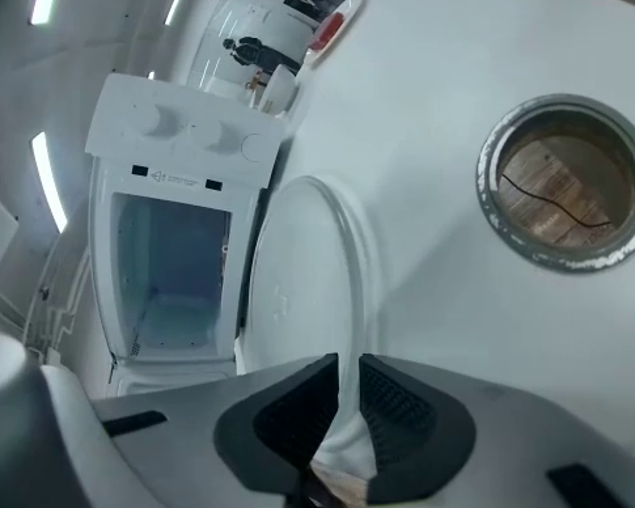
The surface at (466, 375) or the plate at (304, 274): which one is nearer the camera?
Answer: the surface at (466, 375)
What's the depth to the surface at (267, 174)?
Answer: about 25.9 centimeters
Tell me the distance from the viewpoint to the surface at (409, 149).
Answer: about 10.0 centimeters
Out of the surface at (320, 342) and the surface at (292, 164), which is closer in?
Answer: the surface at (320, 342)
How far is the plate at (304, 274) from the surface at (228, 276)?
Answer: about 19.7 centimeters
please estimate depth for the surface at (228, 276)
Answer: about 31.5 centimeters
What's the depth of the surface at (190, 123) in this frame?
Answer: about 19.2 centimeters
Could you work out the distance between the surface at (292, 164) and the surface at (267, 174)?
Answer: about 3.7 centimeters
